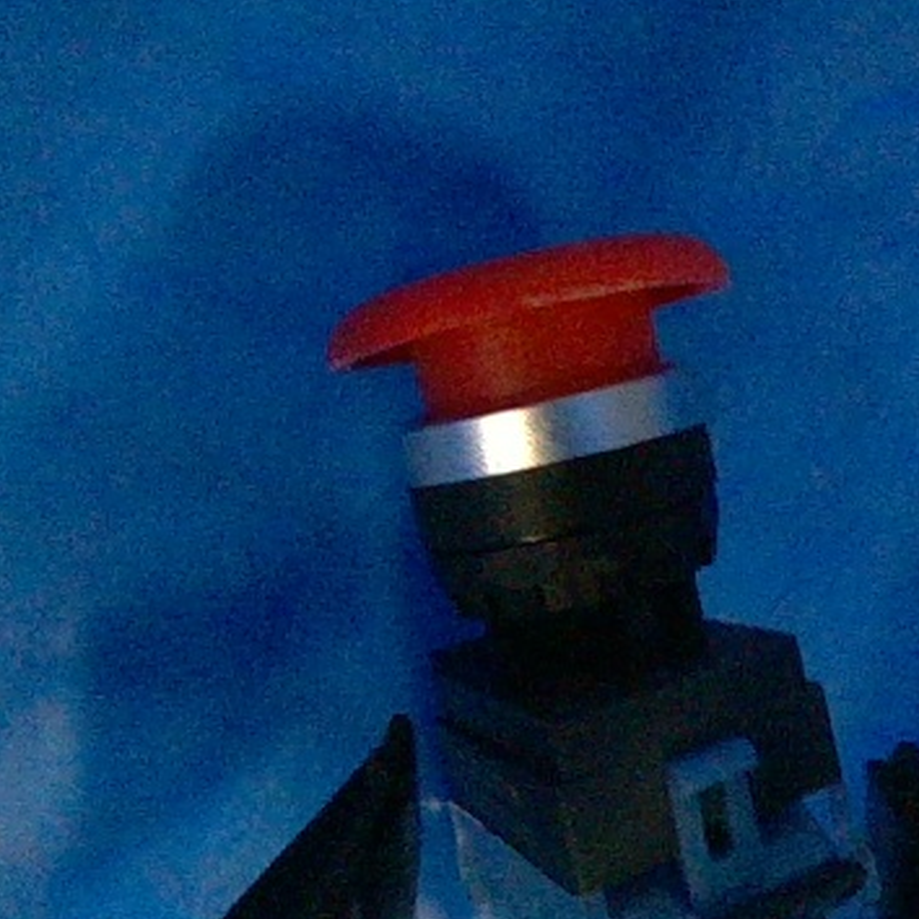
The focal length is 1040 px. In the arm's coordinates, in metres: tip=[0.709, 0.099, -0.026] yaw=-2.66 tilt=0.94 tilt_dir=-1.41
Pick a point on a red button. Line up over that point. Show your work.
Red button: pixel (533, 328)
Spot straight below the gripper: (636, 777)
Gap right in the image ≈ -0.019 m
Gap up in the image ≈ 0.036 m
Image right, in the arm's axes = (cos(yaw), sin(yaw)) = (cos(-2.66), sin(-2.66)) = (-0.886, -0.463)
Image up, in the arm's axes = (-sin(yaw), cos(yaw)) = (0.463, -0.886)
Move = gap right × image right + gap up × image up = -0.019 × (-0.886, -0.463) + 0.036 × (0.463, -0.886) = (0.034, -0.023) m
New position = tip + move = (0.709, 0.099) + (0.034, -0.023) = (0.743, 0.076) m
Distance to move = √(0.034² + (-0.023)²) = 0.041 m
Lined up before moving (within 0.02 m)? 0.041 ≥ 0.02, so no
